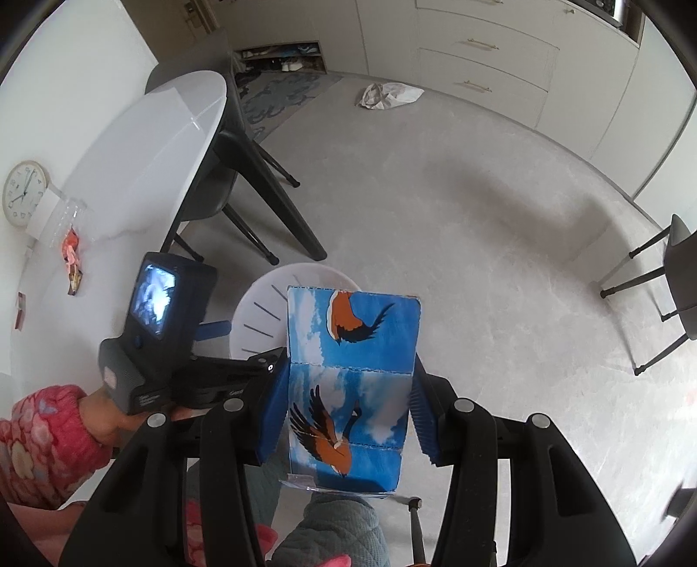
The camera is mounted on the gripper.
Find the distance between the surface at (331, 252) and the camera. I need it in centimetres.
roughly 106.8cm
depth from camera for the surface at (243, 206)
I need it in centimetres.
roughly 125.0cm
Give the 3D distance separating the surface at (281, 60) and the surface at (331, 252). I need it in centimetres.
roughly 214.7cm
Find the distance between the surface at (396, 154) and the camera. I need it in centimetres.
roughly 121.0cm
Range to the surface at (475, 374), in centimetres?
roughly 81.9cm
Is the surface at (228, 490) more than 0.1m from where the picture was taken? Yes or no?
no
